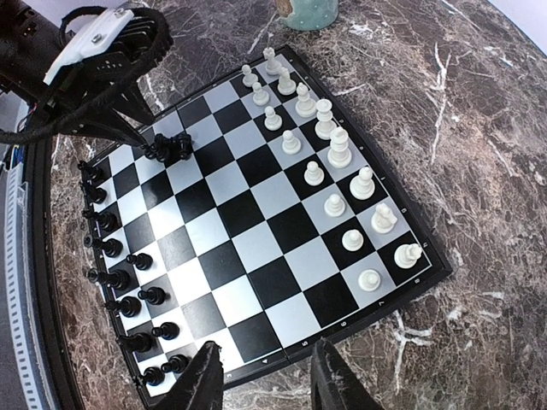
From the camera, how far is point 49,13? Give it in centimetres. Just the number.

44.0

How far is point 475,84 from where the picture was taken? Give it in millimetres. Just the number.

246

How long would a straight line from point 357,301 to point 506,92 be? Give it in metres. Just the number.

0.285

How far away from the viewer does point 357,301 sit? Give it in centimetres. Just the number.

19.9

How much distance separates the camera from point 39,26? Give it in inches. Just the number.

5.5

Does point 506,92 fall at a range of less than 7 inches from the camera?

nope

